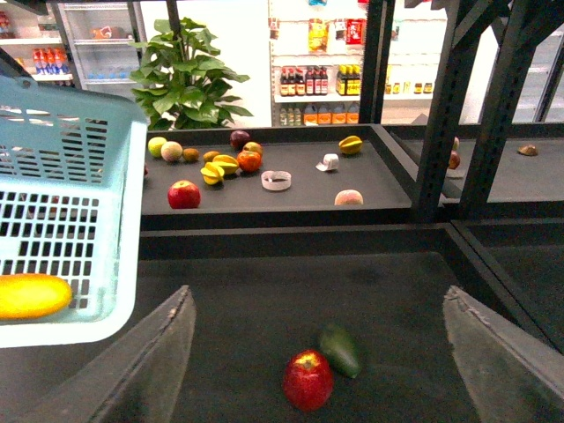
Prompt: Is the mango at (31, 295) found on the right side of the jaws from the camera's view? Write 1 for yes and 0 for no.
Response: 0

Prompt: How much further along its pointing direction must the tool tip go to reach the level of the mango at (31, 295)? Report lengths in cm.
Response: 23.5

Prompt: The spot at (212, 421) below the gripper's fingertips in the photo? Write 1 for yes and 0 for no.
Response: 1

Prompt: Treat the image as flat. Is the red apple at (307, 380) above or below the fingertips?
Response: below

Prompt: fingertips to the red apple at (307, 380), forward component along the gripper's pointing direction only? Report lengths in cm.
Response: 23.6

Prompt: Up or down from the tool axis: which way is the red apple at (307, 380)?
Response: down

